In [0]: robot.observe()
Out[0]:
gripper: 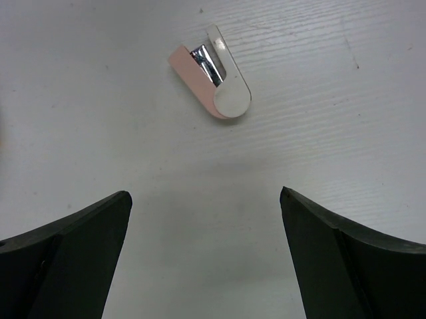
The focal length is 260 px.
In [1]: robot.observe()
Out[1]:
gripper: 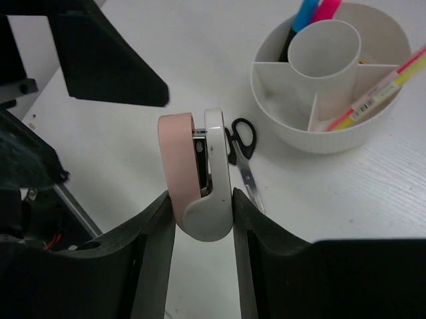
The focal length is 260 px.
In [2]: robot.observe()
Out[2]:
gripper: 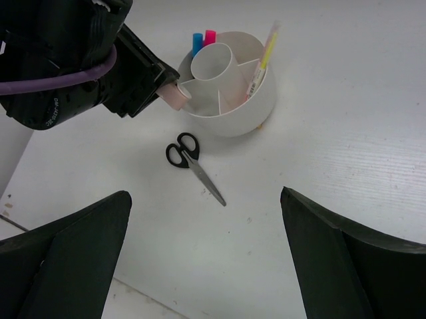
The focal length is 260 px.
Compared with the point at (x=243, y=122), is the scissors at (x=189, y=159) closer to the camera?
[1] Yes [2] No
2
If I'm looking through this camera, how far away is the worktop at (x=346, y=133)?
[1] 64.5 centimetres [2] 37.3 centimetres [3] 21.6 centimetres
2
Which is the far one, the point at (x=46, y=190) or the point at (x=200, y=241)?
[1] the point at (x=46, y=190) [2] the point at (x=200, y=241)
1
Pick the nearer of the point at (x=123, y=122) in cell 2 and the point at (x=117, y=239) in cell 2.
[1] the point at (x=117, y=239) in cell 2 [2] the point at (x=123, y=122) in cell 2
1
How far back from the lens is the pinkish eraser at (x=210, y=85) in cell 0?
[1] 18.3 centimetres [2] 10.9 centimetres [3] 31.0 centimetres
1
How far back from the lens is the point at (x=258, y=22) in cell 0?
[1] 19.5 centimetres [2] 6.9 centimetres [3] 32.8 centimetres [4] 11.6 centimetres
1
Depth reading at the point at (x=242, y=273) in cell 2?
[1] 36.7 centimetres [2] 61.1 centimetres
1
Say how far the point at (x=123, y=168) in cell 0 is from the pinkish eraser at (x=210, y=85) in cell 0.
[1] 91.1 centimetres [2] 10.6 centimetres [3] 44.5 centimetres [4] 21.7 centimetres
2
